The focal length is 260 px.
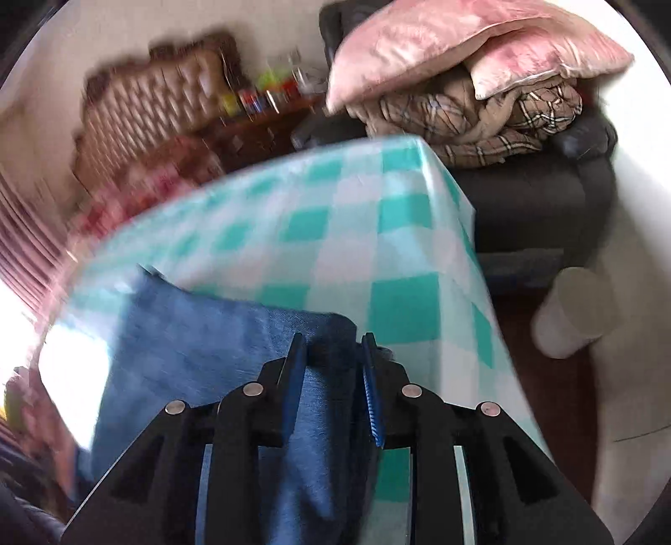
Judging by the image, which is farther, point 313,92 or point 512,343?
point 313,92

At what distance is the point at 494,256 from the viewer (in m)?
0.553

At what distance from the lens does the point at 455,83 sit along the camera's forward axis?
1.292ft

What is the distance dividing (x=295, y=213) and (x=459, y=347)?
0.225 metres

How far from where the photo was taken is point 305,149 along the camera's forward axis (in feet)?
1.695

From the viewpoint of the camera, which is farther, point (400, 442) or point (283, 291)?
point (283, 291)

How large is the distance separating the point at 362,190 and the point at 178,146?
1.302 meters

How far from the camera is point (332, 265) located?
0.225 m

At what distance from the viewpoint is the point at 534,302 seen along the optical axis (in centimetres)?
65.8

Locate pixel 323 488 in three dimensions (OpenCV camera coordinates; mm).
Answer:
(-6, 89, 82)

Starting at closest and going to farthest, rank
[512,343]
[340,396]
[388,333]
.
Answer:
1. [340,396]
2. [388,333]
3. [512,343]

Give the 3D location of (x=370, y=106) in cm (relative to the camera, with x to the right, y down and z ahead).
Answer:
(6.7, -34.8, 43.8)

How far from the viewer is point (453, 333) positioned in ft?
0.500

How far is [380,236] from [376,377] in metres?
0.161

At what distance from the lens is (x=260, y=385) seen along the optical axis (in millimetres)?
77

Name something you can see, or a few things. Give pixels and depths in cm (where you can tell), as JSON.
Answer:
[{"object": "dark armchair", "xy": [524, 193], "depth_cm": 41.4}, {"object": "checked cloth", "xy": [336, 218], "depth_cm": 26.3}, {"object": "pants", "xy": [201, 336]}, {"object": "plaid blanket", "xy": [503, 118], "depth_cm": 37.0}, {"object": "pink pillow", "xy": [461, 46]}, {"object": "white cylinder", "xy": [575, 310]}]

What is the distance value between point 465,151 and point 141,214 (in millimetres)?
1147

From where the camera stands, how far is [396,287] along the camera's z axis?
19.0 cm
